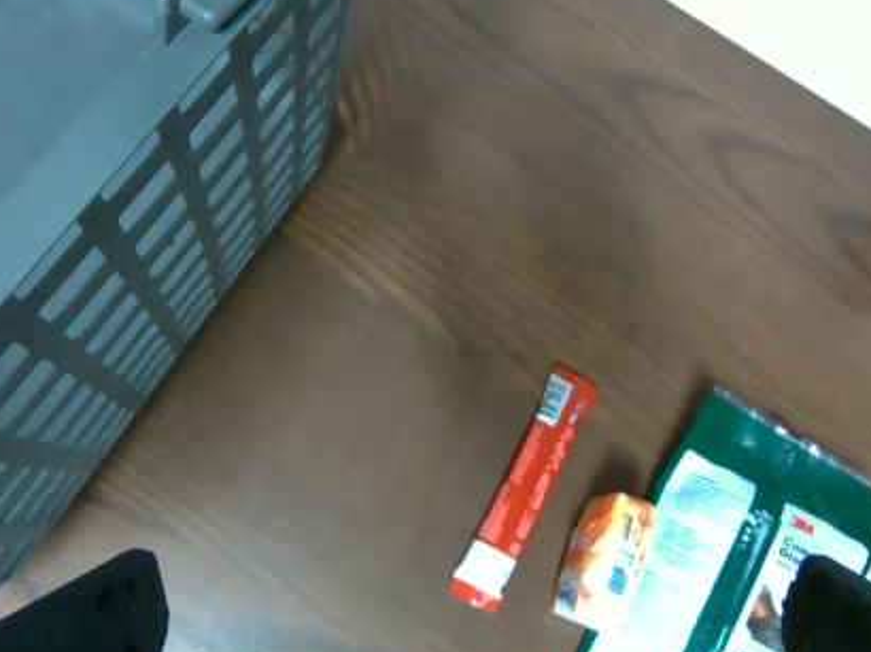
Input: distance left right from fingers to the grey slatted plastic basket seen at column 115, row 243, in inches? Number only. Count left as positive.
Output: 4.6
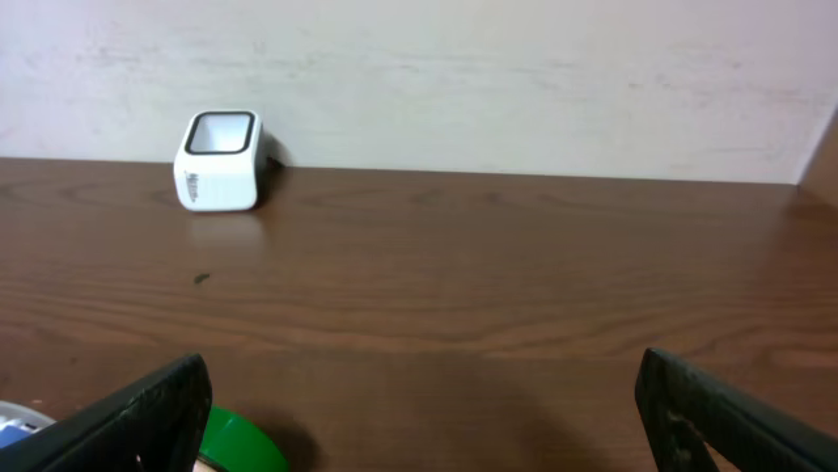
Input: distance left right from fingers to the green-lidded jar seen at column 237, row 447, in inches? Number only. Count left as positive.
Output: 3.2
